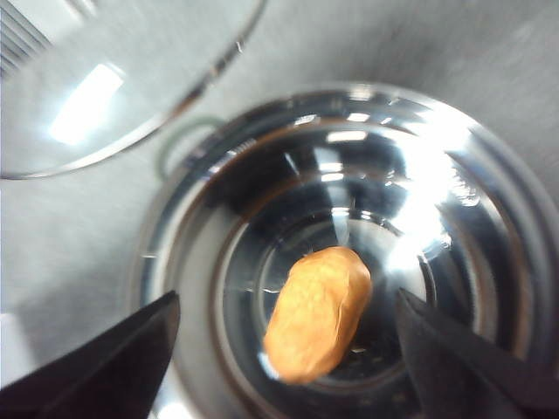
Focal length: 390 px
[request] In this picture, how far from the camera is the point at (x=397, y=317)?
[reply] 12.3 cm
[request] I'd like the distance from the camera to the point at (x=514, y=281).
[reply] 20.5 cm
[request] distance from camera to the point at (x=390, y=48)?
[reply] 41.1 cm
[request] Work out whether the point at (x=189, y=230) or the point at (x=514, y=331) is the more distant one.
[reply] The point at (x=189, y=230)
[request] What is the Euclidean distance between the point at (x=390, y=48) and the point at (x=514, y=281)?
[reply] 28.9 cm
[request] What distance separates the point at (x=503, y=188) from the camera?
[reply] 20.2 cm
